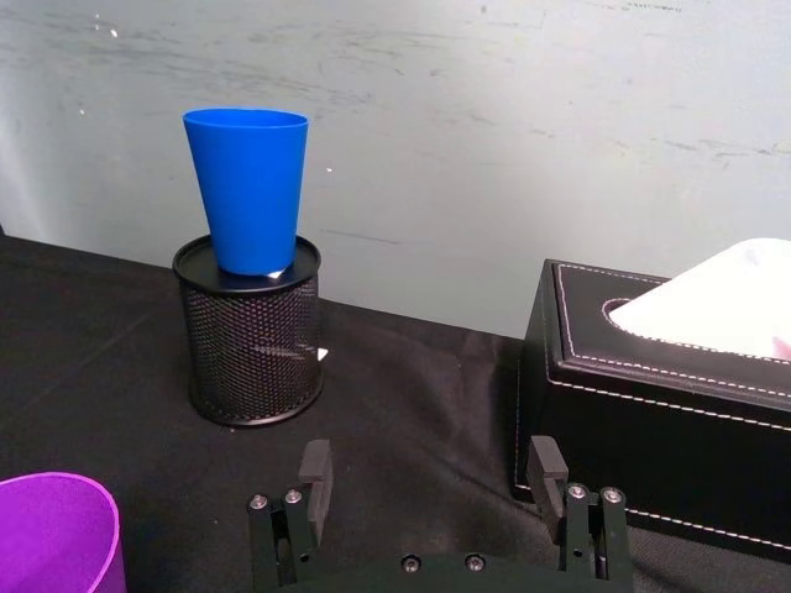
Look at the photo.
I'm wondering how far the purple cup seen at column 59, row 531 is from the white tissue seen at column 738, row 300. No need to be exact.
33cm
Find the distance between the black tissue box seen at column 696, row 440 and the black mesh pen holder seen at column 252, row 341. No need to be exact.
23cm
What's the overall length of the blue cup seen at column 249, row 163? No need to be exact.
10cm
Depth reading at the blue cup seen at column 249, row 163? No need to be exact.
23cm
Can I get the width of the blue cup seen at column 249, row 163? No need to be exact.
5cm
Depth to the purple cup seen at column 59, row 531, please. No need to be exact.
20cm
